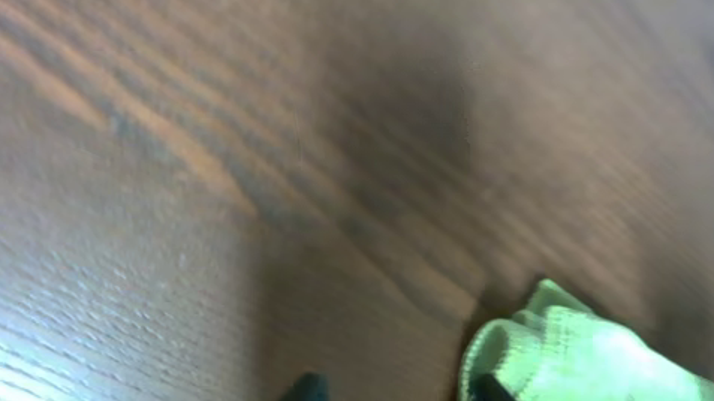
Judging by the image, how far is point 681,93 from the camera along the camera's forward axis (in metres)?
0.29

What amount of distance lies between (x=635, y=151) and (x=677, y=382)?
0.433 feet

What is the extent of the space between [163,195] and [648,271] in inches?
9.91

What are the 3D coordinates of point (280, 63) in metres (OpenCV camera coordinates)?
(-0.031, -0.057, 0.209)

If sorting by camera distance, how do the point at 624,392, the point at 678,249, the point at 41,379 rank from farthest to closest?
1. the point at 678,249
2. the point at 624,392
3. the point at 41,379

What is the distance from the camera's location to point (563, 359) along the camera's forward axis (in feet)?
0.60

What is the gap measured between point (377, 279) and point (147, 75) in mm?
120

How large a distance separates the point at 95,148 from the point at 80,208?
0.072ft

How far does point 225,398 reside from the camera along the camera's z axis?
18.0 cm

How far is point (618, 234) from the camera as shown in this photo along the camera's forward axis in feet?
0.84

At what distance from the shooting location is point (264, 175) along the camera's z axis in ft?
0.65

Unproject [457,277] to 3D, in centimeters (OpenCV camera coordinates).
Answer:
(4.6, 3.6, 22.0)

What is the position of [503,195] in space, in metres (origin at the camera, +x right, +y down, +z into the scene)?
(0.073, -0.003, 0.236)

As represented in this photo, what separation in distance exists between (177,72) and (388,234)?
10.6 cm

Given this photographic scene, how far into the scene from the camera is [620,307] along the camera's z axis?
0.819 feet

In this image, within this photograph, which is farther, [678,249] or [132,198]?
[678,249]

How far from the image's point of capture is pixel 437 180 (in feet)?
0.74

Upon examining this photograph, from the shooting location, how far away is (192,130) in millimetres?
192

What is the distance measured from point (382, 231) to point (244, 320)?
0.07 metres

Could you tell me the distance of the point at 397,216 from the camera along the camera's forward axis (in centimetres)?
21.5

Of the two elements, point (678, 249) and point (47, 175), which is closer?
point (47, 175)

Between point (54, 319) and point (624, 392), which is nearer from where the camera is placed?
point (54, 319)

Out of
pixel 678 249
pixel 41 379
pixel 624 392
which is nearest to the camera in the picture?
pixel 41 379
